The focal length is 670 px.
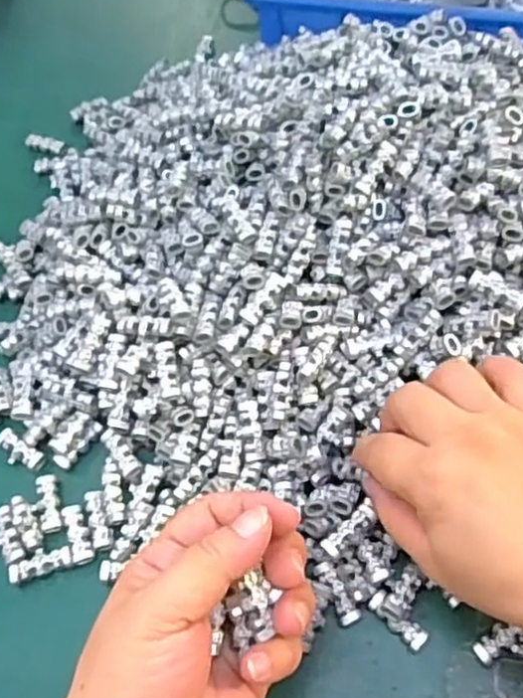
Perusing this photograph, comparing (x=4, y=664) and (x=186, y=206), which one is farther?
(x=186, y=206)

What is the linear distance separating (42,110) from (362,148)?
0.300m

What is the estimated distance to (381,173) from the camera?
1.177ft

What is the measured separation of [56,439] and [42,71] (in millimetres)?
349

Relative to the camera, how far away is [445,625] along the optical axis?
1.002 ft

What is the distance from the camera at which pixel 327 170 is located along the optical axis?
36.7cm

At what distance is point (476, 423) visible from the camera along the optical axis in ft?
0.886

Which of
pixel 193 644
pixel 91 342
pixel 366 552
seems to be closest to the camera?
pixel 193 644

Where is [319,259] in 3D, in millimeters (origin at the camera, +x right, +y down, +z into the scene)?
(32, -49, 364)

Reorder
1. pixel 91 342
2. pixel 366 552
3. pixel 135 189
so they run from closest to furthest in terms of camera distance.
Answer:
pixel 366 552, pixel 91 342, pixel 135 189

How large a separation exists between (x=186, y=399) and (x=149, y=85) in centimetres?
27.7

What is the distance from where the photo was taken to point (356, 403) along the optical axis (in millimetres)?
342

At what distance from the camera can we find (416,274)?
34.4cm

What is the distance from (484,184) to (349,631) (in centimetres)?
23.6

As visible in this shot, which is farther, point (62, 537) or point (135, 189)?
point (135, 189)

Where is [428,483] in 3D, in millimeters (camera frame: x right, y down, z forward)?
(66, 53, 260)

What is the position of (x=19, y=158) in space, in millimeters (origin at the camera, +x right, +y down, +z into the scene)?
(-180, -142, 514)

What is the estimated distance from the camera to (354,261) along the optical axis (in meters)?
0.350

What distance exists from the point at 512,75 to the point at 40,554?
1.263ft

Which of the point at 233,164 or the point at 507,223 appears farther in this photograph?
the point at 233,164

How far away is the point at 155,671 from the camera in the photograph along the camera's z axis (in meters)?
0.222

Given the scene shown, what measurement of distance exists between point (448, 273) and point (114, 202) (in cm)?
20.1

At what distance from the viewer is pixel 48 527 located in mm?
344
